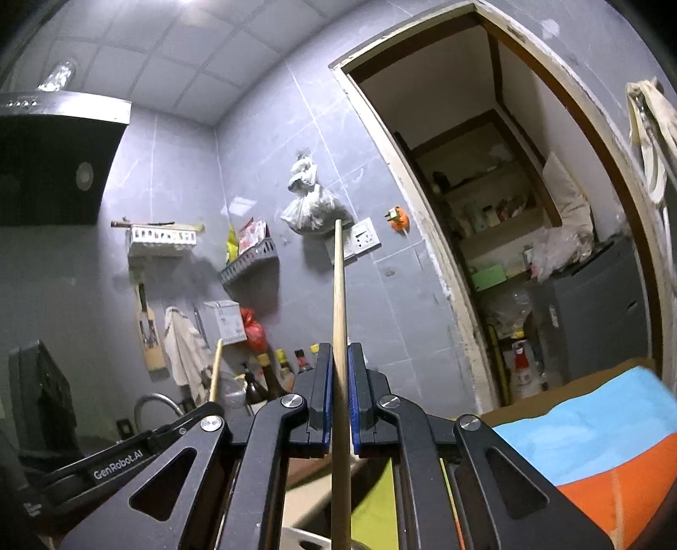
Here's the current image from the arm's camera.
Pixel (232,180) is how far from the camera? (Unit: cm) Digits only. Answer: 110.8
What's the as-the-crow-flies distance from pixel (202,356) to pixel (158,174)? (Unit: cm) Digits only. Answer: 78.3
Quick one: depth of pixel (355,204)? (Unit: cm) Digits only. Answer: 77.7
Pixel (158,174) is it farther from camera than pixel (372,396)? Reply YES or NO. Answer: YES
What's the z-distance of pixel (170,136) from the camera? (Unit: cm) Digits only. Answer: 95.4
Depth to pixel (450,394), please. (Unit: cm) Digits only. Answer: 64.3
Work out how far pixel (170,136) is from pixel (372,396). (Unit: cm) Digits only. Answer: 143.7
